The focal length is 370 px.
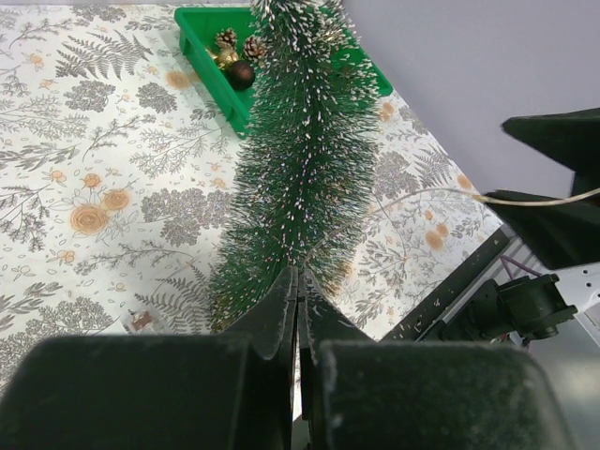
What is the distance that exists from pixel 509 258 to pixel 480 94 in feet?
1.166

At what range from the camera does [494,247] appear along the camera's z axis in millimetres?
775

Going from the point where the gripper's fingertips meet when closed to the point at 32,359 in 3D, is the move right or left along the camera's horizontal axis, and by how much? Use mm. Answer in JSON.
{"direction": "left", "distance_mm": 23}

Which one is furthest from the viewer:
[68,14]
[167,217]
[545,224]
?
[68,14]

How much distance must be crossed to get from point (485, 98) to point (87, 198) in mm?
776

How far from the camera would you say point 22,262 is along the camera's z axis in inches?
15.31

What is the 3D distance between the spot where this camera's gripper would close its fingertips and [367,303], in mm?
428

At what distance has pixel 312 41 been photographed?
0.576 feet

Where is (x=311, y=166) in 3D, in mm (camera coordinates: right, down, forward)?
(6, -36, 212)

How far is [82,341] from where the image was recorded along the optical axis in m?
0.034

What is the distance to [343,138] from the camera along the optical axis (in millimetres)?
207

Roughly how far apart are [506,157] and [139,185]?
2.419 ft

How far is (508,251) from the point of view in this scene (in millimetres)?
770

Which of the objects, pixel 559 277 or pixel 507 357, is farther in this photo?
pixel 559 277

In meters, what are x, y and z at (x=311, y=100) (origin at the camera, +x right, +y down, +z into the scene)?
(0.005, -0.067, 0.190)

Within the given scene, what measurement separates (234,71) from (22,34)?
0.303 m

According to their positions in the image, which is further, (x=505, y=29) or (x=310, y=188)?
(x=505, y=29)

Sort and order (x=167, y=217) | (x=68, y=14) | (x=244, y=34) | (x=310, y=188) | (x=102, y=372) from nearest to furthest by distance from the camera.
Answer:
(x=102, y=372), (x=310, y=188), (x=167, y=217), (x=68, y=14), (x=244, y=34)

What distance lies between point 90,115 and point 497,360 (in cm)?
58.9

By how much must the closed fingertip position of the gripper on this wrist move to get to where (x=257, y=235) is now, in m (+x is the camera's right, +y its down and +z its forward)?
(-0.028, -0.014, 0.103)

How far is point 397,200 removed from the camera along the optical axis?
0.693 metres

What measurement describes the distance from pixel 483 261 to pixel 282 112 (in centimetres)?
66.1

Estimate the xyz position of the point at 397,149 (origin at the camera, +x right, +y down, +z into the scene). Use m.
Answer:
(0.201, -0.166, 0.768)

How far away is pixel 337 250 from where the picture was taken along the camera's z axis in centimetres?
25.0

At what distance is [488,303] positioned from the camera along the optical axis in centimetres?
60.1

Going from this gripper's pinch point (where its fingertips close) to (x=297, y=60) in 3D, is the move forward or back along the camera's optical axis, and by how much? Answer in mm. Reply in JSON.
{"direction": "forward", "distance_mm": 33}
